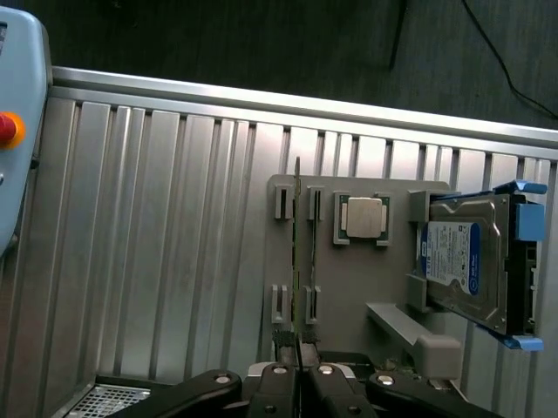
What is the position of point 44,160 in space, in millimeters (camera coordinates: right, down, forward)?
(-263, -59, 382)

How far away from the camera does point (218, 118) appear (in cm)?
39.3

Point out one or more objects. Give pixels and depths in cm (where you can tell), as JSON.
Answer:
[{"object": "square processor chip", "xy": [364, 217], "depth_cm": 37.2}, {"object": "hard drive", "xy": [467, 261], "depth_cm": 28.4}, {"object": "grey parts holder", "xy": [350, 288], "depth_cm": 38.4}, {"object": "ram", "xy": [296, 261]}]

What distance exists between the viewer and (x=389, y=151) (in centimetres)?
40.0

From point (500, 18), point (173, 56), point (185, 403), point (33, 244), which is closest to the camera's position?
point (185, 403)

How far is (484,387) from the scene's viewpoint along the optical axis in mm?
396

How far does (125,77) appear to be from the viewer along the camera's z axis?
1.273 feet

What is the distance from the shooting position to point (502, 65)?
51.21 inches

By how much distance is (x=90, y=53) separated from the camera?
3.996ft

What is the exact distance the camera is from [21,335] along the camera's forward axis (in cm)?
37.5

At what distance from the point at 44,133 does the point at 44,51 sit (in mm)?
86

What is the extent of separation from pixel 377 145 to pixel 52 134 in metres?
0.37

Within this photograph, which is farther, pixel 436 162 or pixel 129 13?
pixel 129 13

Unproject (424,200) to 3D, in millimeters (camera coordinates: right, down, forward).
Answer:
(151, -13, 355)

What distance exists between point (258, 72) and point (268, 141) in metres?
0.95

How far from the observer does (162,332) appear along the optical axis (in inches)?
15.09

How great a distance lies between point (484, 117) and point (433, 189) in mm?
1134

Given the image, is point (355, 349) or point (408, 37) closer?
point (355, 349)
